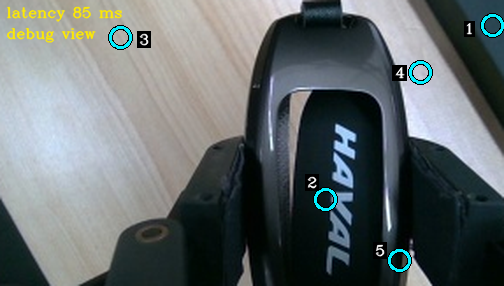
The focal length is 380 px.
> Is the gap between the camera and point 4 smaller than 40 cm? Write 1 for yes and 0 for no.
1
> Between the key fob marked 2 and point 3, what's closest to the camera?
The key fob marked 2 is closest.
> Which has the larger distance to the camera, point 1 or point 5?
That's point 1.
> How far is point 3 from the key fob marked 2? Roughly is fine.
Close to 19 cm.
